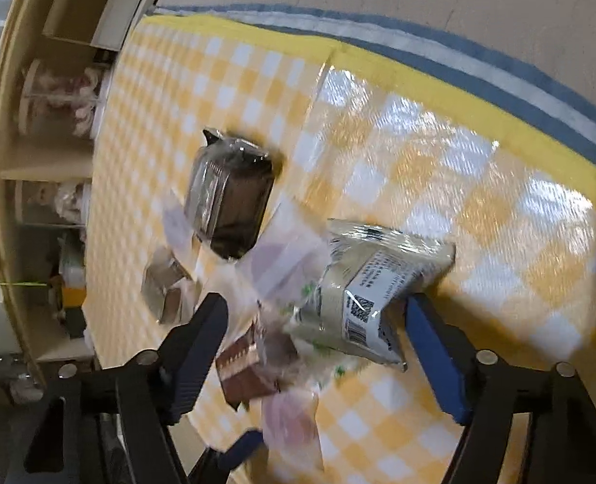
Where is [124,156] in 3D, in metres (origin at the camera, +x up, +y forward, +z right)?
(0.128, 0.395, -0.274)

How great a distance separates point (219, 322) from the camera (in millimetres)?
107

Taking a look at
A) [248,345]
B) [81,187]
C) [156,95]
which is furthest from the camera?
[81,187]

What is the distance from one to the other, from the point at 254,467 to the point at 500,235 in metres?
0.26

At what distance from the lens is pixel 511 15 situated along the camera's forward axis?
92 mm

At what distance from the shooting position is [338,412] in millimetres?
168

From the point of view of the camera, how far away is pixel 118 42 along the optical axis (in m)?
0.44

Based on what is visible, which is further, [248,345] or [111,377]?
[248,345]

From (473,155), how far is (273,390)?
0.650 ft

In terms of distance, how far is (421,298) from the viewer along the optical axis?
11.0cm

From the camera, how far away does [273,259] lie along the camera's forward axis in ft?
0.62

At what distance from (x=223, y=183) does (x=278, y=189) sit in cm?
3.6

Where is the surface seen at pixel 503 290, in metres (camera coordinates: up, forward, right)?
(-0.022, 0.102, 0.085)

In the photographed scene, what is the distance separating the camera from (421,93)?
12.1 cm

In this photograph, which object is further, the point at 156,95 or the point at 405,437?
the point at 156,95

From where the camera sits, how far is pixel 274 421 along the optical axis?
20.7 cm

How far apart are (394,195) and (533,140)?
0.236 feet

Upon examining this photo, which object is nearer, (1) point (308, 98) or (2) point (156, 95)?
(1) point (308, 98)

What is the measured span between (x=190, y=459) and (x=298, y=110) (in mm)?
394

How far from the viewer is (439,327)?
0.09m

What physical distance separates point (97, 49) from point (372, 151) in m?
0.76

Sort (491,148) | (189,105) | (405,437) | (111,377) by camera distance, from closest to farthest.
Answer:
(111,377) → (491,148) → (405,437) → (189,105)

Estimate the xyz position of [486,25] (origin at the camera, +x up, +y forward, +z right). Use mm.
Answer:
(114, 103, 101)
